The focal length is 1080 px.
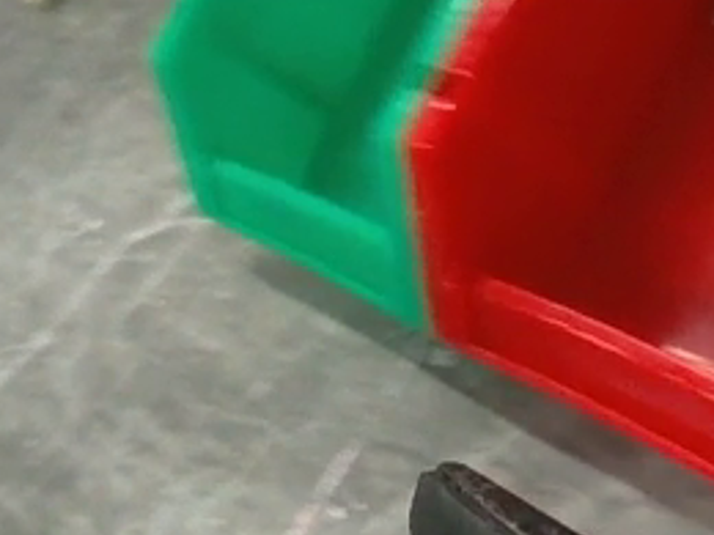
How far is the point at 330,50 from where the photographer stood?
39.2cm

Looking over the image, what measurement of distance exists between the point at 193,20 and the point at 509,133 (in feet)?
0.400

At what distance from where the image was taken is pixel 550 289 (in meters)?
0.318

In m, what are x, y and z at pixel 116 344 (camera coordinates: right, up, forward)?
(-0.101, -0.032, 0.444)

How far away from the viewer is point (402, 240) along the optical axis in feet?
0.974

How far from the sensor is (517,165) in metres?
0.292

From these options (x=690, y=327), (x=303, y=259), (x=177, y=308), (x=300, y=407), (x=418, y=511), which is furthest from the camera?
(x=177, y=308)

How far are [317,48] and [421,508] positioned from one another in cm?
28.2

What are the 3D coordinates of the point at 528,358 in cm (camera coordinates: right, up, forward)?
(4.2, -2.3, 28.2)

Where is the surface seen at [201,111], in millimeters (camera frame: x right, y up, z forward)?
(-53, 53, 365)

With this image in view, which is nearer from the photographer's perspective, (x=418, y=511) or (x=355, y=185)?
(x=418, y=511)

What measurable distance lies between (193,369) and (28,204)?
0.538 feet

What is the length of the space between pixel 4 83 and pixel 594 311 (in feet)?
1.259

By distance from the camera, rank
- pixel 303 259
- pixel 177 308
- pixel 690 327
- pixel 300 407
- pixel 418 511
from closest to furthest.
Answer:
pixel 418 511
pixel 690 327
pixel 303 259
pixel 300 407
pixel 177 308

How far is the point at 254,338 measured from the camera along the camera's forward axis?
1.304 feet

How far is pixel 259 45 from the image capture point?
0.373 metres

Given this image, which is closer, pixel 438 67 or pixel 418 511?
pixel 418 511

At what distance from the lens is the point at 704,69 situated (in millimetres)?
320

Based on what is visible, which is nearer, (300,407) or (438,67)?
(438,67)

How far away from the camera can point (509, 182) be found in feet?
0.960

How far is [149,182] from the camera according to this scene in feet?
1.532

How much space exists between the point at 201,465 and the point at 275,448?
36 mm

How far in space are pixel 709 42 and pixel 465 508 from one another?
0.774ft
